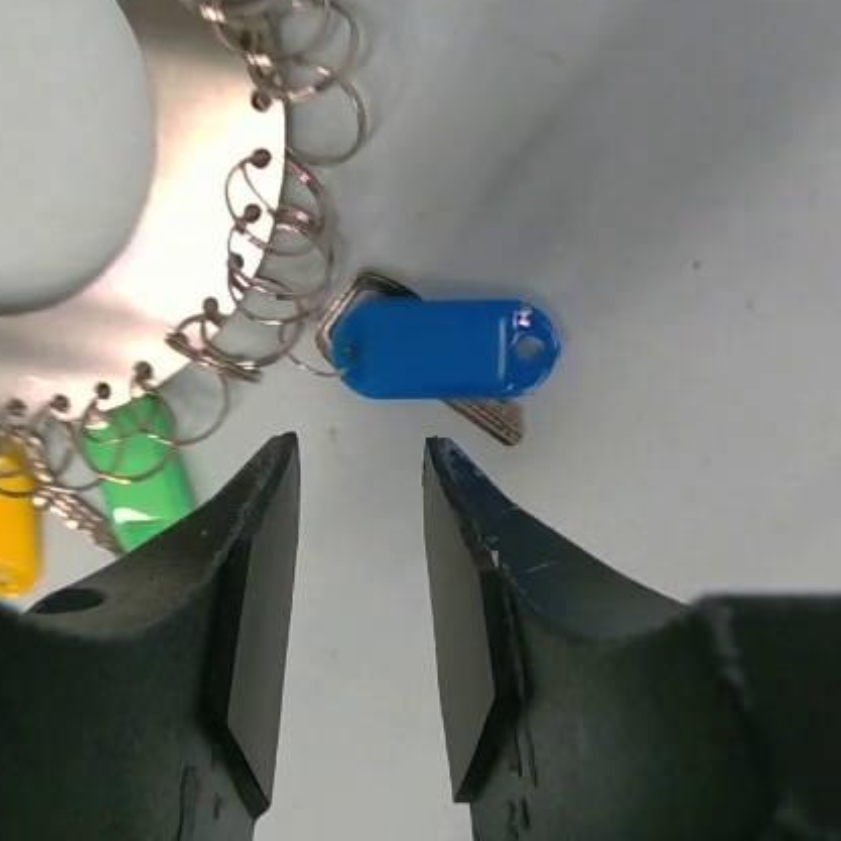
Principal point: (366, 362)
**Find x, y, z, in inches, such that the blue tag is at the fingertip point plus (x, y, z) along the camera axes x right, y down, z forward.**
(0.3, -0.8, 1.0)

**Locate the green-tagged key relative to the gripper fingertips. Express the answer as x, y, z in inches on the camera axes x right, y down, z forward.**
(-2.1, 0.8, 2.0)

